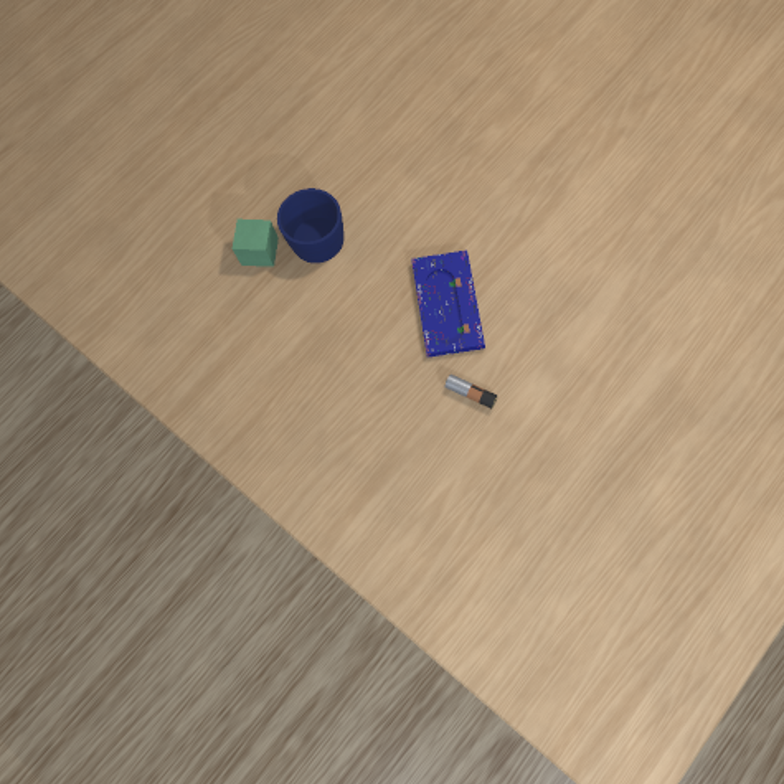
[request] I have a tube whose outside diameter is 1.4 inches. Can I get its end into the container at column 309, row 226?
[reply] Yes
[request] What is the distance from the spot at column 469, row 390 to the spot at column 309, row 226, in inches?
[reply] 9.8
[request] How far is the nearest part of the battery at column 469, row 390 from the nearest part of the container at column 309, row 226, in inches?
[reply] 7.0
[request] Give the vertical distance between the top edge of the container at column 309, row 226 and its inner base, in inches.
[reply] 1.7
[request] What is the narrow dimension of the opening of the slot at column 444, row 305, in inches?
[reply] 1.1
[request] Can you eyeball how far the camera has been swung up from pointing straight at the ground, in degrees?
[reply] 20
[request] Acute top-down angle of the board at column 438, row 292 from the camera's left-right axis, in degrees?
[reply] 82
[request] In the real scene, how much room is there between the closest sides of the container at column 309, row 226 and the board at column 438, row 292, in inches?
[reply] 2.9
